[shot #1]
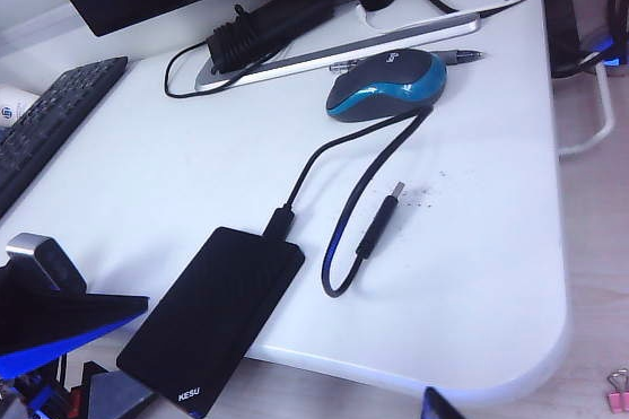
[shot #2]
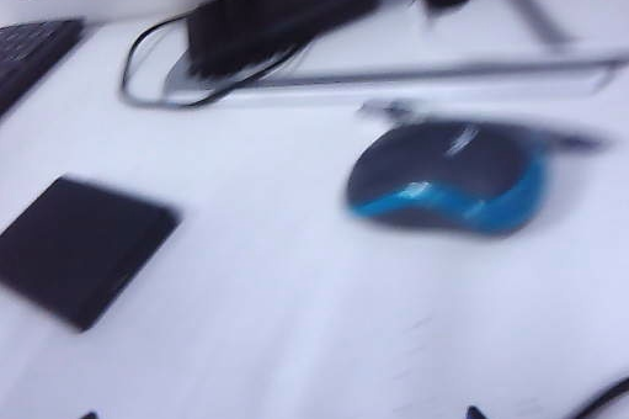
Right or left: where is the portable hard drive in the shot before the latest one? left
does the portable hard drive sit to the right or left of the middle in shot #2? left
